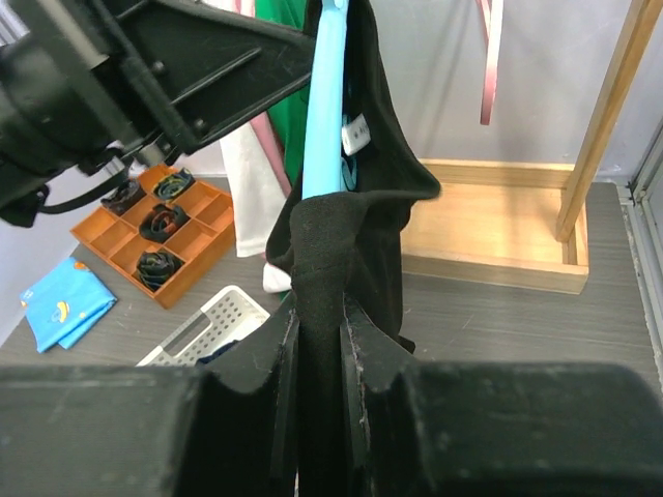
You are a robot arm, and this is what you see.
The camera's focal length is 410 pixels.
Q: What's the distance to the point at [650, 346] from the camera position?
A: about 54.3 centimetres
Q: Compute the norm of the vector from the point at [66, 422] to the point at [472, 134].
A: about 81.6 centimetres
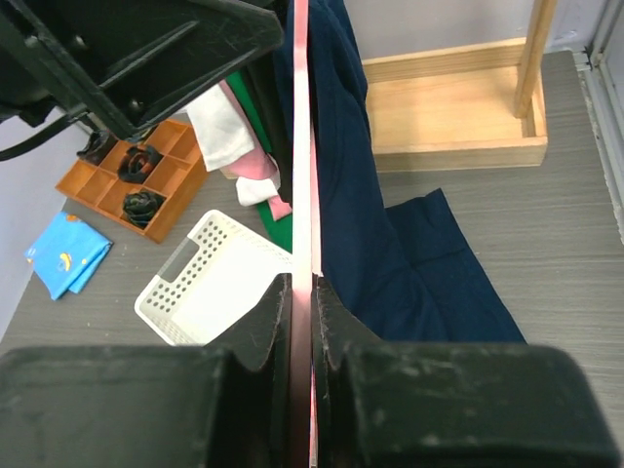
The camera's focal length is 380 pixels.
Q: What's the distance to the point at [548, 44] from the camera position?
A: about 70.4 centimetres
Q: Compute the norm of the vector from the point at [550, 169] to the point at [548, 44].
A: about 29.0 centimetres
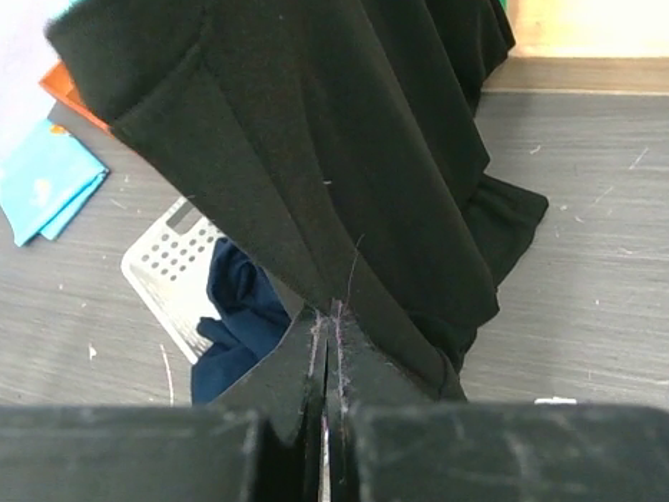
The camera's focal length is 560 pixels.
Q: What's the distance to the point at [109, 244] from the camera position?
A: about 72.1 centimetres
Q: Compute the norm of the vector from the point at [507, 266] to the point at [472, 198].
A: about 7.4 centimetres
